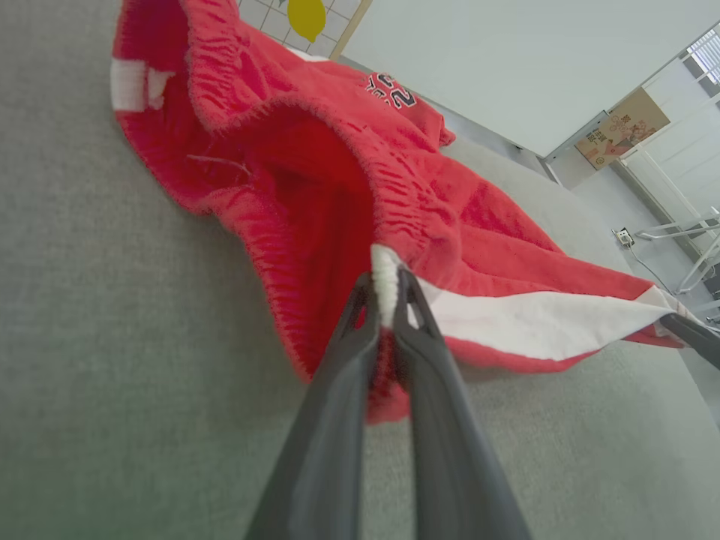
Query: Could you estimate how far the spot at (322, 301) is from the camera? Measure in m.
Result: Somewhere near 0.143m.
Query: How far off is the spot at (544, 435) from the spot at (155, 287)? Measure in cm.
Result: About 20.6cm.
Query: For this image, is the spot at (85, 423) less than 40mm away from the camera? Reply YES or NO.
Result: NO.
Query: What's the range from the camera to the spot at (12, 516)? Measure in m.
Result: Roughly 0.080m from the viewpoint.
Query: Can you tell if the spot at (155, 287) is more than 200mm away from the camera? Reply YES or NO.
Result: NO.
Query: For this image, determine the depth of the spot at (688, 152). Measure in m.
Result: I'd say 2.568m.
